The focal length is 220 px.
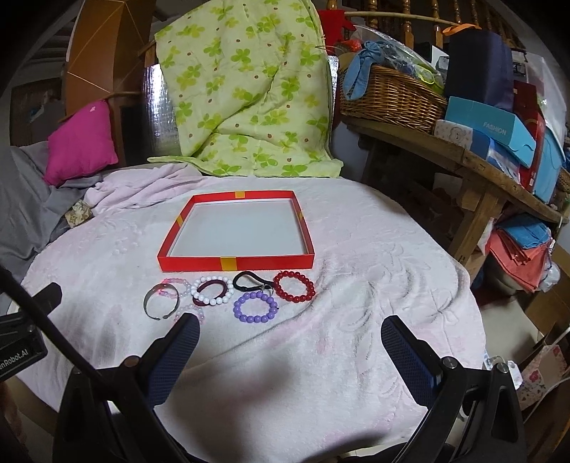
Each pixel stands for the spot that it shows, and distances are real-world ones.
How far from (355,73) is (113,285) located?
89.1 centimetres

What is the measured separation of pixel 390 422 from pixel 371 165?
1204 mm

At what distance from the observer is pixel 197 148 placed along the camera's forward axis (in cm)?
89.5

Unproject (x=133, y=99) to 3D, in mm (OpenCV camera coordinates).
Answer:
(-809, -791, 708)

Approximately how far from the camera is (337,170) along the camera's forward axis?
802mm

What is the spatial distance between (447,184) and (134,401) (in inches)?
38.70

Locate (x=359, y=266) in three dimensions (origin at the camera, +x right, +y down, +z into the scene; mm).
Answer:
(128, 29, 383)

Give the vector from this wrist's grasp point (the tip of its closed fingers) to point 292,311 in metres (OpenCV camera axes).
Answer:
(0.004, 0.046, 0.164)

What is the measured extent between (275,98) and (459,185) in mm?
879

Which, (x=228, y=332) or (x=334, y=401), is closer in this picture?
(x=334, y=401)

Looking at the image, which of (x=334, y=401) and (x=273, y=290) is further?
(x=273, y=290)

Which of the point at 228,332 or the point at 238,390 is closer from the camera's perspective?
the point at 238,390

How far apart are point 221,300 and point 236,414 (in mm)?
158

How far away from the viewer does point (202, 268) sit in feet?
1.114

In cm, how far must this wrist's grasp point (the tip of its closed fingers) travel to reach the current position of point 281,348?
14.5

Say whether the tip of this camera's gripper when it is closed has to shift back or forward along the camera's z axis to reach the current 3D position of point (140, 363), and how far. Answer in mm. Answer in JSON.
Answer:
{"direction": "back", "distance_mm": 71}

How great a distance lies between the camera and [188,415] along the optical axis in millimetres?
169

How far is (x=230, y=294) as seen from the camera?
305 millimetres

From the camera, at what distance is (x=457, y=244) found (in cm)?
53.2

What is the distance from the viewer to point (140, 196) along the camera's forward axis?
1.907 feet

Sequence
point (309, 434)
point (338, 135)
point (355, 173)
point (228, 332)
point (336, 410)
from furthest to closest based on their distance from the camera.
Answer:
1. point (355, 173)
2. point (338, 135)
3. point (228, 332)
4. point (336, 410)
5. point (309, 434)

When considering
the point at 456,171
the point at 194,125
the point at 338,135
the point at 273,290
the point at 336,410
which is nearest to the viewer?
the point at 336,410

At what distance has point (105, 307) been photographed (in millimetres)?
258

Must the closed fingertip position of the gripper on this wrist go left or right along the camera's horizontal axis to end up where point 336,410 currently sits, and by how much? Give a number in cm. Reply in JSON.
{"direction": "right", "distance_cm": 5.2}

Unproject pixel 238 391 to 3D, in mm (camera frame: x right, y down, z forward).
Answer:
(-56, 156, 203)

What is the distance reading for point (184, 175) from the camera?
2.191 feet

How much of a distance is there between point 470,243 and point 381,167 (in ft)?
2.458
